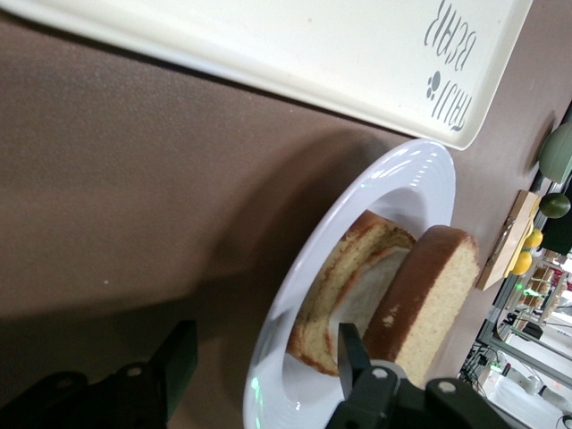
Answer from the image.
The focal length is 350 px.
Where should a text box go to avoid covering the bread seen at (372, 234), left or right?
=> left
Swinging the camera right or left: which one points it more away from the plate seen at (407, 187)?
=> left
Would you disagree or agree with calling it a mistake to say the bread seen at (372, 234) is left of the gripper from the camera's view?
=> agree
